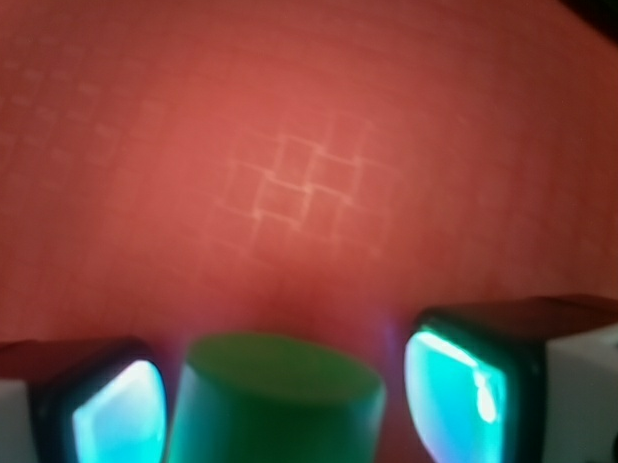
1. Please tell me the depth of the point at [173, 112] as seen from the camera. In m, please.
around 0.091 meters
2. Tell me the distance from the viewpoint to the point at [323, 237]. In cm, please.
around 8.8 centimeters
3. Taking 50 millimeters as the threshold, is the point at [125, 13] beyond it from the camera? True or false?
true
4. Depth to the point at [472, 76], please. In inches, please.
around 3.7 inches
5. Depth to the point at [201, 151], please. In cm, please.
around 9.0 centimeters
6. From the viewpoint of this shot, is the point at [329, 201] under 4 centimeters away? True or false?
false
